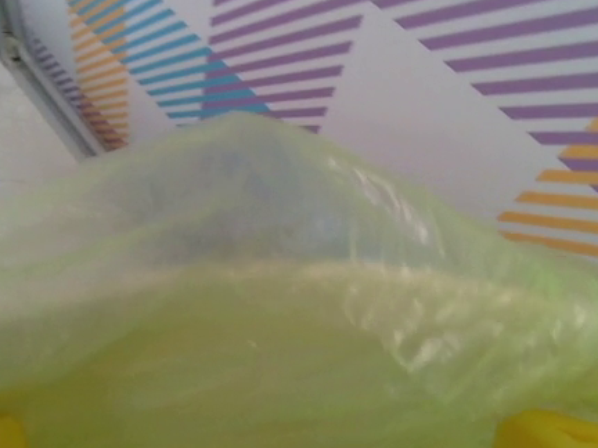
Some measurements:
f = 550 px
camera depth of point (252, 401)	11.0 centimeters.
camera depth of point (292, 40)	24.9 centimeters.
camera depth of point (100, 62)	42.8 centimeters.
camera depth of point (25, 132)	43.5 centimeters.
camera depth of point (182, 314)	10.2 centimeters.
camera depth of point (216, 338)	10.6 centimeters.
